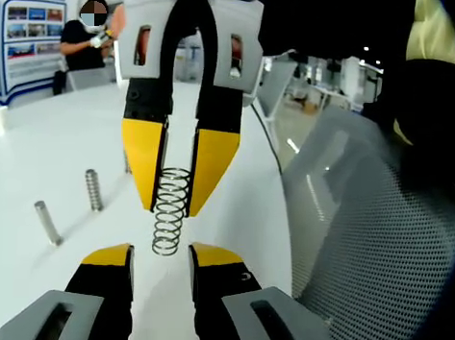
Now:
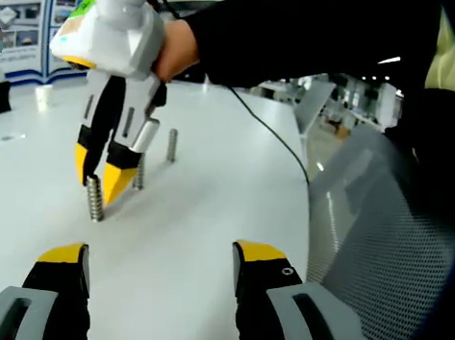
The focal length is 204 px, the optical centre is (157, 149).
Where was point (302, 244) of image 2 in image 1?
[283, 243]
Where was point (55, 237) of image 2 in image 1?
[22, 278]
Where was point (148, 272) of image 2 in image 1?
hidden
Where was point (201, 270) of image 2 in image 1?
[174, 294]
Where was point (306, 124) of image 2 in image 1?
[271, 106]
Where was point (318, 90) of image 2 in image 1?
[280, 71]
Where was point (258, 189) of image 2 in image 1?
[227, 190]
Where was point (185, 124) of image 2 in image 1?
hidden
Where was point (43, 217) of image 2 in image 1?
[8, 257]
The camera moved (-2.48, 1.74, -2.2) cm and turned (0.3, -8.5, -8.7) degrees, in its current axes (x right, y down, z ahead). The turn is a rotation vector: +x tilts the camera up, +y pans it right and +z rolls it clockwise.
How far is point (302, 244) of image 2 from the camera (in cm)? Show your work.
Match in image 1: (283, 243)
Lens distortion: too large to triangulate
Depth by eye: about 18.8 cm
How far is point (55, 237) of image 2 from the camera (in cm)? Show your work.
Match in image 1: (22, 278)
Lens distortion: too large to triangulate
Depth by eye: about 18.5 cm
